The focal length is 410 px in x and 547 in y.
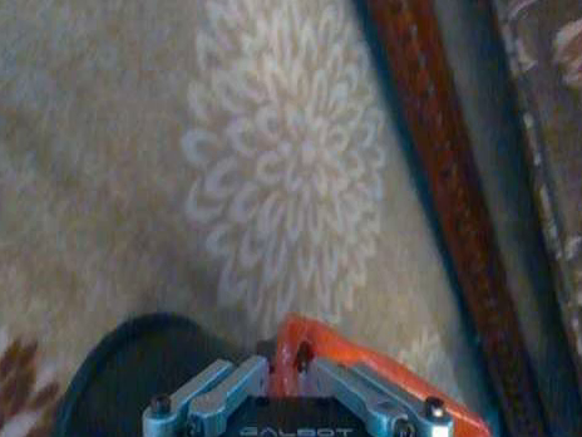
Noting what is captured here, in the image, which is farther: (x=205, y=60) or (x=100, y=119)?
(x=205, y=60)

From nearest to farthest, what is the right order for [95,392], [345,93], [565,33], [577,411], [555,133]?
[95,392] → [565,33] → [555,133] → [345,93] → [577,411]

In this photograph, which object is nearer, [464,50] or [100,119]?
[100,119]

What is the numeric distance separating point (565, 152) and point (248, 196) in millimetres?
392

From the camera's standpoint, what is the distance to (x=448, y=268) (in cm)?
95.7

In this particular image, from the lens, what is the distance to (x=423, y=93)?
659 mm

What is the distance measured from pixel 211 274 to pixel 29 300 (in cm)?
20.5

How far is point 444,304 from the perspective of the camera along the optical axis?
95.0 centimetres

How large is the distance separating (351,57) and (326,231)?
0.764 ft

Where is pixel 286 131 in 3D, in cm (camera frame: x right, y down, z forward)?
(-0.8, -9.7, 60.4)

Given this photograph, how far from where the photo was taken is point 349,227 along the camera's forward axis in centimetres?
71.1

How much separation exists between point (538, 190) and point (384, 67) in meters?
0.323

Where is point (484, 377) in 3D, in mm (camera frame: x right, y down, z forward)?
(508, 314, 1111)

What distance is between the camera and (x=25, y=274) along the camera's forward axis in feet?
1.171

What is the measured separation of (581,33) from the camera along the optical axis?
44.5 centimetres

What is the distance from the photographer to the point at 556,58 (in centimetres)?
46.5

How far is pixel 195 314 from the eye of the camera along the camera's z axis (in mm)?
492

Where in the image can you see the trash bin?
(124, 392)
